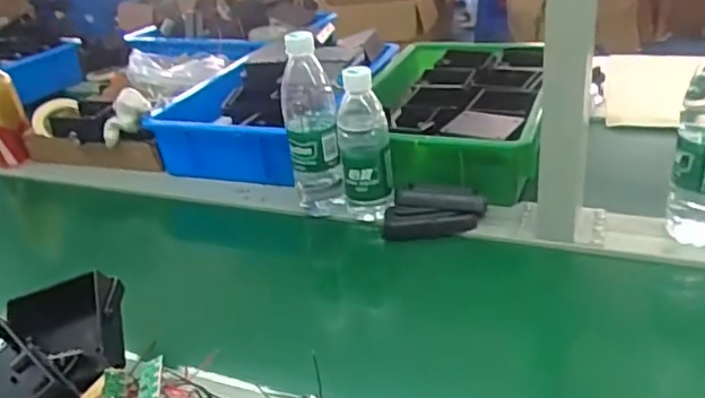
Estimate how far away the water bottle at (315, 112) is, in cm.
79.6
